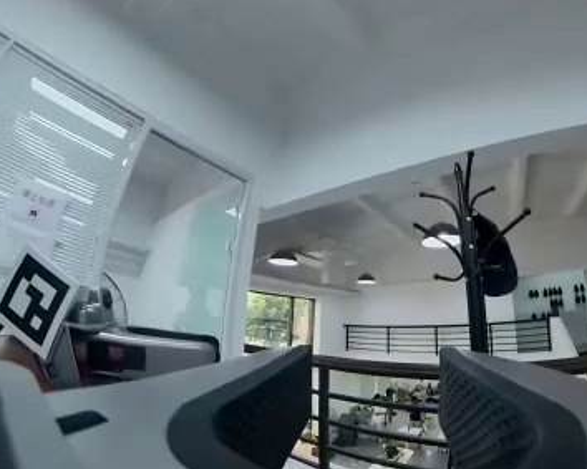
Prompt: Pixel (160, 247) is how far from pixel (251, 229)?
A) 1.3 meters
B) 0.7 meters
Response: B) 0.7 meters

Prompt: Pixel (403, 158) and pixel (443, 333): which one is nearer to the camera?
A) pixel (443, 333)
B) pixel (403, 158)
Response: B) pixel (403, 158)

Prompt: For this image, determine the depth of pixel (160, 247).
A) 1.7 meters
B) 3.3 meters
C) 6.4 meters
Response: A) 1.7 meters

Prompt: How far off is pixel (232, 198) from whoever took this picture?
A) 8.1 meters
B) 4.1 meters
C) 2.1 meters
Response: C) 2.1 meters

Prompt: Pixel (232, 198) to pixel (403, 158), how far?
A) 1.4 meters
B) 1.9 meters
Response: A) 1.4 meters

Prompt: Looking at this photo, would you say pixel (436, 37) is nearer to the camera than pixel (551, 222)?
A) No
B) Yes
Response: B) Yes

